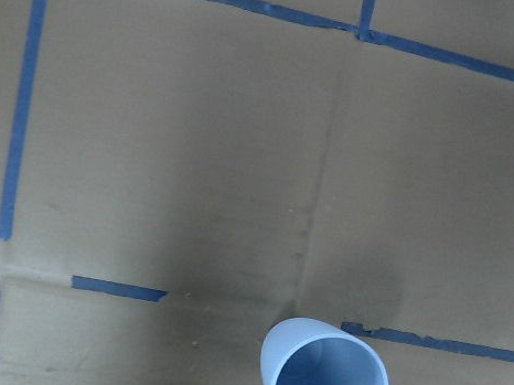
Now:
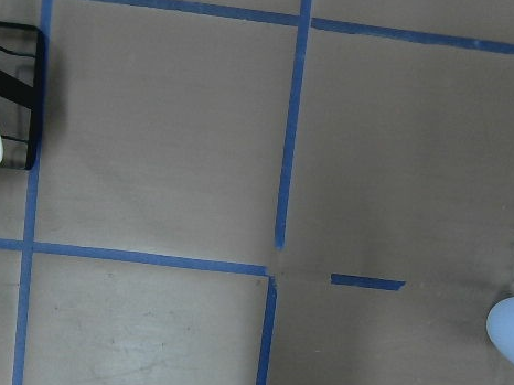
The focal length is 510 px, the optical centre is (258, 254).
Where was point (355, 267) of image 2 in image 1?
[104, 269]
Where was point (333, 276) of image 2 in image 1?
[75, 278]
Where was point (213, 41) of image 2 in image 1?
out of view
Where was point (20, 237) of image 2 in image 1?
out of view
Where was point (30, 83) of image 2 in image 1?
out of view
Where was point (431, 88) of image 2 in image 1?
[209, 57]
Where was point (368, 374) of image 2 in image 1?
out of view
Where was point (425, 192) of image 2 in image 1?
[195, 183]
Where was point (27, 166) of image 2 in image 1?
out of view
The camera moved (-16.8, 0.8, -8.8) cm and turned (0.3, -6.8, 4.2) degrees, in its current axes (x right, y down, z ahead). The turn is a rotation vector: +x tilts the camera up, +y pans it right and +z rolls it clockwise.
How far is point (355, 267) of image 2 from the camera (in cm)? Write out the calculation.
Match in image 1: (104, 269)
Lens distortion: small
Corrected for the turn = (104, 269) rotated by (-0.3, 6.8, -4.2) degrees = (170, 280)
Parallax in x = 170 - 355 = -185 px
Pixels from centre = 170 - 258 = -88 px
Depth = (focal length × move right - pixels from centre × move ahead) / parallax = (510 × (-16.8) - (-88) × (-8.8)) / (-185) = (-8568 - 774.4) / (-185) = -9342.4 / (-185) = 50.5 cm
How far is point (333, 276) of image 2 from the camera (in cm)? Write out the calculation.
Match in image 1: (75, 278)
Lens distortion: small
Corrected for the turn = (75, 278) rotated by (-0.3, 6.8, -4.2) degrees = (143, 291)
Parallax in x = 143 - 333 = -190 px
Pixels from centre = 143 - 258 = -115 px
Depth = (focal length × move right - pixels from centre × move ahead) / parallax = (510 × (-16.8) - (-115) × (-8.8)) / (-190) = (-8568 - 1012) / (-190) = -9580 / (-190) = 50.4 cm
